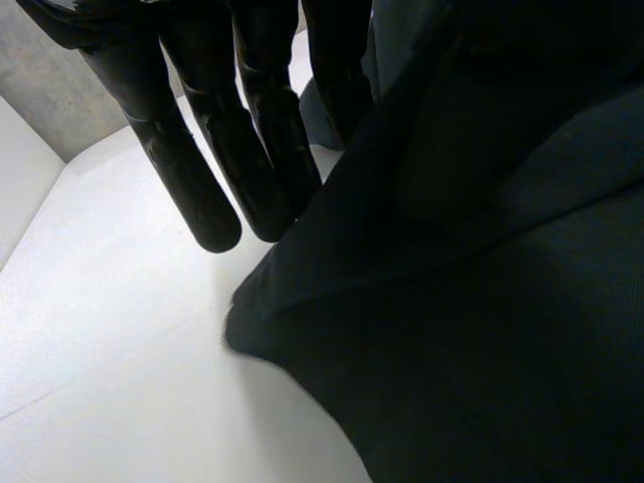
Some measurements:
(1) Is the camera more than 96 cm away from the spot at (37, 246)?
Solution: Nope
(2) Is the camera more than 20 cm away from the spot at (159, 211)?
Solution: Yep
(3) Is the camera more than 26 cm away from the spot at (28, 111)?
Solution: Yep
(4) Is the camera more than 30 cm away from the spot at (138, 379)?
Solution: Nope
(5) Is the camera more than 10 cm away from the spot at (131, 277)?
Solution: Yep
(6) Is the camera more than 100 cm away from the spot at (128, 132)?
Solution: Nope
